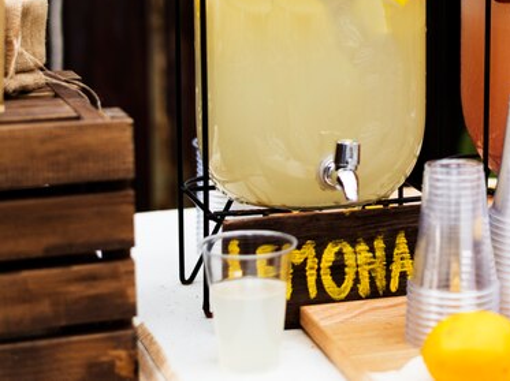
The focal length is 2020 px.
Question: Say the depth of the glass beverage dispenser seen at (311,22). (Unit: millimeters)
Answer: 1752 mm

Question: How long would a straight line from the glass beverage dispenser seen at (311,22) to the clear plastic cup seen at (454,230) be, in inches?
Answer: 9 in

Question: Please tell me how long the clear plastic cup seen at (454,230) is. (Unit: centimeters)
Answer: 11 cm

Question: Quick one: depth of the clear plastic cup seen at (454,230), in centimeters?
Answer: 166 cm

